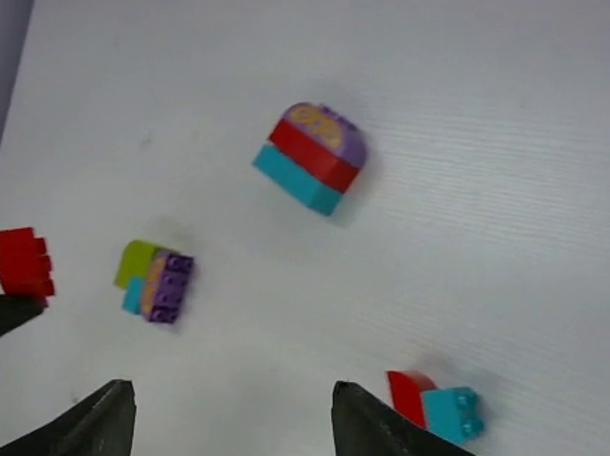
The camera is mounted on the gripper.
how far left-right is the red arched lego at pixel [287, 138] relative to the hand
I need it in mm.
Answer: right by 39 millimetres
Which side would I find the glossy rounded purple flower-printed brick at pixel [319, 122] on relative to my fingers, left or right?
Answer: right
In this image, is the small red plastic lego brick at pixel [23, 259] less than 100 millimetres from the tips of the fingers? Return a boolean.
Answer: false
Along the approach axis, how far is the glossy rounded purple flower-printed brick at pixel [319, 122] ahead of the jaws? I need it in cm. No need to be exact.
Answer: approx. 27 centimetres
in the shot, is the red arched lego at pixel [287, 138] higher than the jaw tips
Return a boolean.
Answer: true
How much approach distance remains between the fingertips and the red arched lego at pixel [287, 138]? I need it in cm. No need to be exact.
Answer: approx. 28 centimetres
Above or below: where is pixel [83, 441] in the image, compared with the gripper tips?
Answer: below
